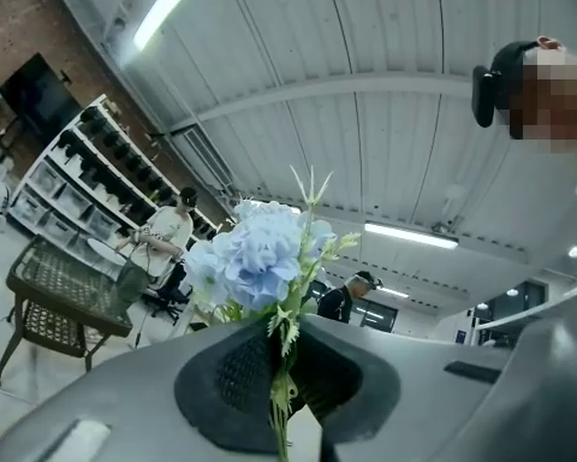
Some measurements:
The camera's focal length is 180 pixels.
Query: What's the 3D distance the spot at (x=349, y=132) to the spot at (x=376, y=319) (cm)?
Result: Roughly 497.3 cm.
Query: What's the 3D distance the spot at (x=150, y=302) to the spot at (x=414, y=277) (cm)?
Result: Roughly 534.6 cm.
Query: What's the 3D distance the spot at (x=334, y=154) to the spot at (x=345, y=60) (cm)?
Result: Roughly 106.2 cm.
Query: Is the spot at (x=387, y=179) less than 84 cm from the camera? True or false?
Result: False.
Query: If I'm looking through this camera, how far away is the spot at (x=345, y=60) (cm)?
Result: Roughly 113.1 cm.
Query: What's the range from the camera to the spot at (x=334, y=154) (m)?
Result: Roughly 2.080 m.
